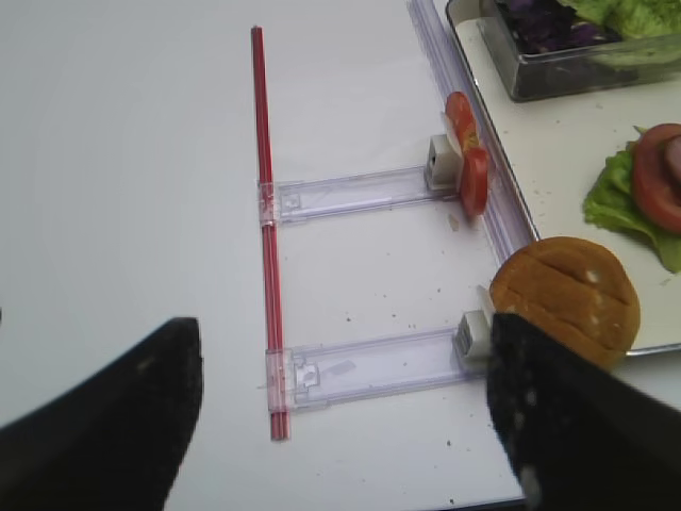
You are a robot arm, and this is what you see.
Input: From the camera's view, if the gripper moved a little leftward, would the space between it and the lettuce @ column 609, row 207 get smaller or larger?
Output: larger
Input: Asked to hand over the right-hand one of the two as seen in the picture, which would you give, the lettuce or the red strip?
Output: the lettuce
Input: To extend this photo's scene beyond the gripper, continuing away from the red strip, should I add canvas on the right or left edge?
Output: right
